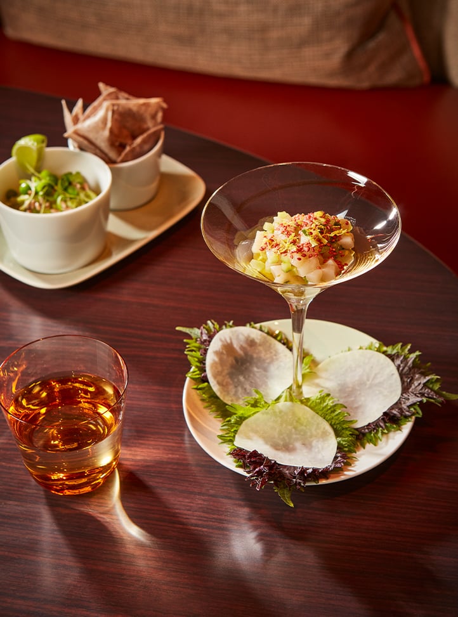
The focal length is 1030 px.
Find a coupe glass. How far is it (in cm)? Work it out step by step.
Location: (292, 200)
Edge pixels: (201, 225), (399, 225)
Span in pixels = 399 - 201 = 198 px
Physical span ≈ 13.2 cm
Distance from the camera = focal length * physical span / span in pixels = 1030 * 13.2 / 198 = 68.7 cm
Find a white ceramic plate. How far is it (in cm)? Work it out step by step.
Location: (321, 349)
Edge pixels: (184, 418), (413, 422)
Span in pixels = sqrt((413 - 184)^2 + (422 - 418)^2) = 229 px
Physical span ≈ 15.1 cm
Distance from the camera = focal length * physical span / span in pixels = 1030 * 15.1 / 229 = 67.9 cm
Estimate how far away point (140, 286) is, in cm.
80.9
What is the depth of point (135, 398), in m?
0.711
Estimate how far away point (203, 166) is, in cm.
93.3
